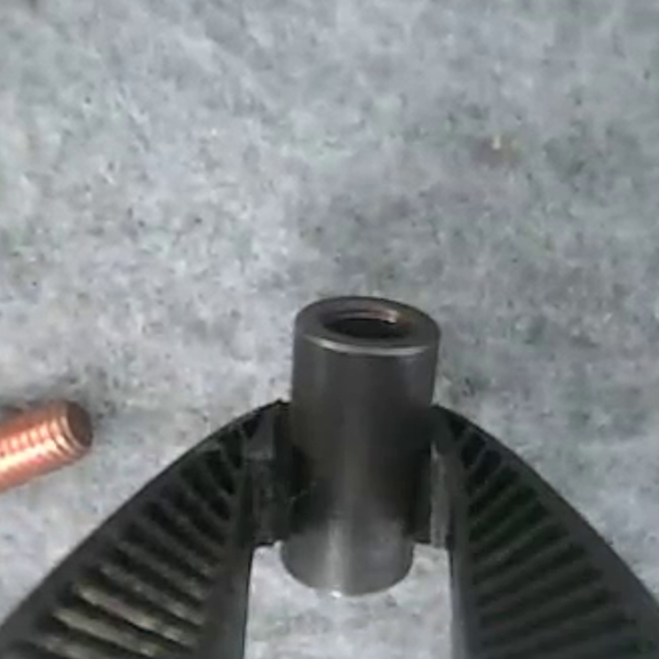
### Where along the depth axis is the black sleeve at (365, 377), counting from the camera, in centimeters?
I'd say 10.5 centimeters.

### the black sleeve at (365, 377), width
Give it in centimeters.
1.7 centimeters, roughly.

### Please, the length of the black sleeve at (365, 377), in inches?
My estimate is 1.5 inches.

